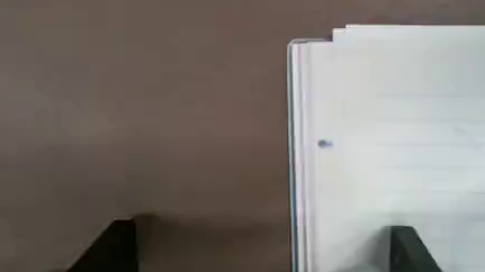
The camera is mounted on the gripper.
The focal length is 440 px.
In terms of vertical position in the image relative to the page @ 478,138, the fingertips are further down.
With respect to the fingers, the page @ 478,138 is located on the right.
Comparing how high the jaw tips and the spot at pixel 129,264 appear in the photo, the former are higher.
